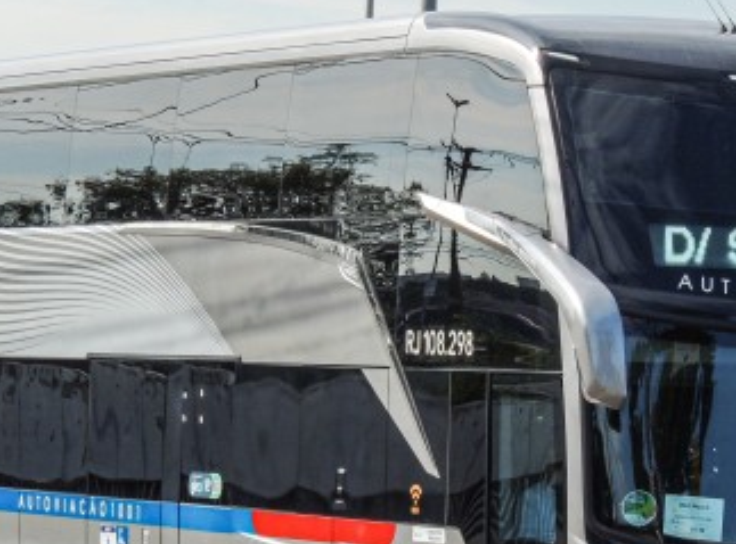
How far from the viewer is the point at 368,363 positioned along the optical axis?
1598cm

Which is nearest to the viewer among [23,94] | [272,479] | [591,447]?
[591,447]

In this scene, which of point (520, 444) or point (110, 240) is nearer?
point (520, 444)

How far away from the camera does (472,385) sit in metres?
15.0

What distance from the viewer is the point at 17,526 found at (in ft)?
65.0

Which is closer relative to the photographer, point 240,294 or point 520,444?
point 520,444

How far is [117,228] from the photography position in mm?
18780

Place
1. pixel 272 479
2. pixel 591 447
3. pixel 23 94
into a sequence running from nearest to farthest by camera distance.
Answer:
pixel 591 447, pixel 272 479, pixel 23 94

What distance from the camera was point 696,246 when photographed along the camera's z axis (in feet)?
46.8

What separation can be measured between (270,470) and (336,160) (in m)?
1.80

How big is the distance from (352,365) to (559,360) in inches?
82.4

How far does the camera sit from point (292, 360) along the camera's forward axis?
16692 mm

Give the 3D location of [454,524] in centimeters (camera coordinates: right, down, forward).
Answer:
(44, 127, 1510)

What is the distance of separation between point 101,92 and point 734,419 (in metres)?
6.55

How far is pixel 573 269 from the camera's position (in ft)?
45.6

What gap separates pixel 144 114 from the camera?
61.6ft

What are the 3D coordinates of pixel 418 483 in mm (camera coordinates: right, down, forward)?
(258, 1090, 15461)

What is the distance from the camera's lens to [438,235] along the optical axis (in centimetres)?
1549

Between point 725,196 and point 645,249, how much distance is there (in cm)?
50

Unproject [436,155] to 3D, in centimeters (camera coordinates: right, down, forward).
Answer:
(36, -60, 1566)

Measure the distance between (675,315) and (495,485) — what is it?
1379 mm

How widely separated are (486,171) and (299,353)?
6.68 ft

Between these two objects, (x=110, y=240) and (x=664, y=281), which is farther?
(x=110, y=240)
